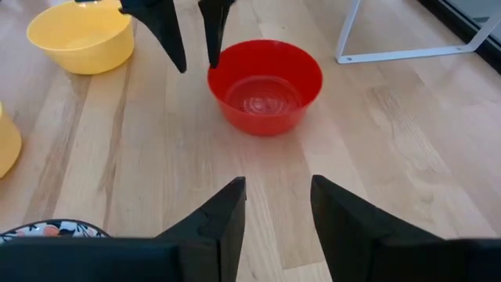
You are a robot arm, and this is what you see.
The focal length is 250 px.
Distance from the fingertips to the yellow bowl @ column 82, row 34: 39.7 centimeters.
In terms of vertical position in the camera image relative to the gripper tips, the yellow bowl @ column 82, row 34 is further up.
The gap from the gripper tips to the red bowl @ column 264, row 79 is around 22.7 centimeters.
